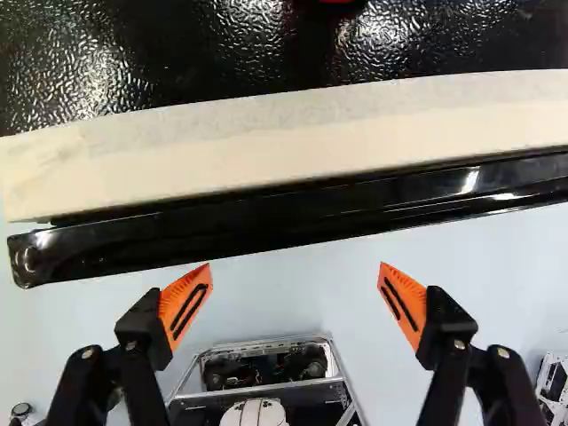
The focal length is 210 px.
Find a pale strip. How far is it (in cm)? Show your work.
Pixel: (190, 150)
Endpoints: (279, 94), (291, 180)
Apparent size = sqrt((291 - 279)^2 + (180 - 94)^2) = 87 px
Real size ≈ 5.0 cm
Distance from the camera = focal length * real size / apparent size = 210 * 5.0 / 87 = 12.1 cm
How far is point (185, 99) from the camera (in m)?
0.12
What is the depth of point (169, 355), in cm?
12.2
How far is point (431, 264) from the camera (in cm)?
97.3
